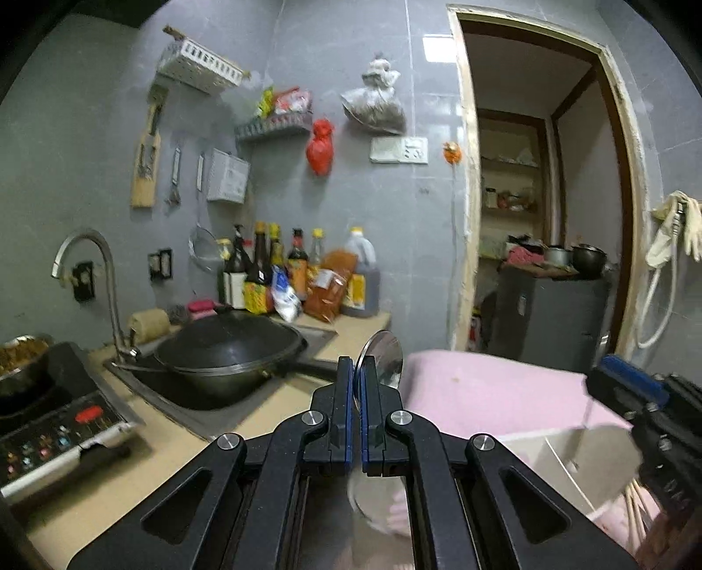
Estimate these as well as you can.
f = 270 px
### Where in the image can you see a red bag? If it isn't there, say "can't see it".
(x=319, y=147)

### What depth does the camera see point (x=234, y=257) at? Round it.
73 cm

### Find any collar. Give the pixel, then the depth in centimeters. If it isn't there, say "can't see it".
can't see it

